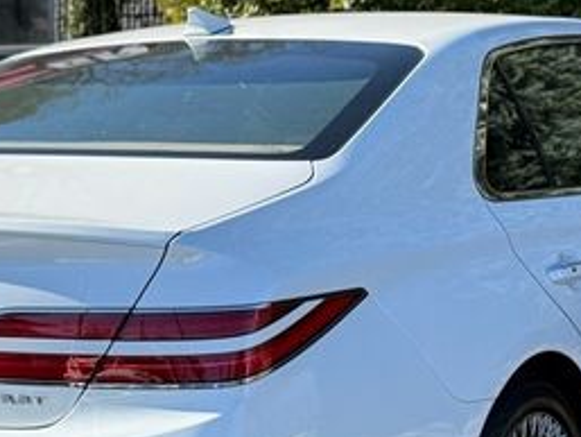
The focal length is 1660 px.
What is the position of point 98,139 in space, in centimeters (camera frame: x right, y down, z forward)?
(-45, -19, 390)

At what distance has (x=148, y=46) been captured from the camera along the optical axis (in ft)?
15.0

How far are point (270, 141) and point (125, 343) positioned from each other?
0.80 metres

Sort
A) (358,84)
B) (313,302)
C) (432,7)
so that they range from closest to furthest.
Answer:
(313,302) < (358,84) < (432,7)

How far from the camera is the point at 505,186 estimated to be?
4008 millimetres

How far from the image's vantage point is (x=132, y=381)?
3073 mm

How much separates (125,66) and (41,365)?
146 centimetres

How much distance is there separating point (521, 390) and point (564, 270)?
36 cm

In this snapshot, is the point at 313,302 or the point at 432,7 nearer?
the point at 313,302

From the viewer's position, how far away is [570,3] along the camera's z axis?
8.90 m

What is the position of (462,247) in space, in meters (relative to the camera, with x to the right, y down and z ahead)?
(0.38, 0.07, 3.68)

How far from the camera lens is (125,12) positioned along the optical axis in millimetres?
12583

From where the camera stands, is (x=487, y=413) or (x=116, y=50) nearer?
(x=487, y=413)

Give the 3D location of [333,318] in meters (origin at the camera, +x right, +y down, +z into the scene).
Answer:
(0.08, 0.20, 3.25)

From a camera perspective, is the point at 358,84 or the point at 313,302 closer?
the point at 313,302

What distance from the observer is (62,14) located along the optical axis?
13.1 meters

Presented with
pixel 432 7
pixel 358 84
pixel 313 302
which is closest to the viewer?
pixel 313 302

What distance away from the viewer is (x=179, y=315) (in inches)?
121

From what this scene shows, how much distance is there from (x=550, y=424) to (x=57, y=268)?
1.38 metres

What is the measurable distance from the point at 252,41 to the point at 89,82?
0.44 meters

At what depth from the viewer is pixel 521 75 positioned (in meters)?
4.35

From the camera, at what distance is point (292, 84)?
404cm

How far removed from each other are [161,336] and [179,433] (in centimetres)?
18
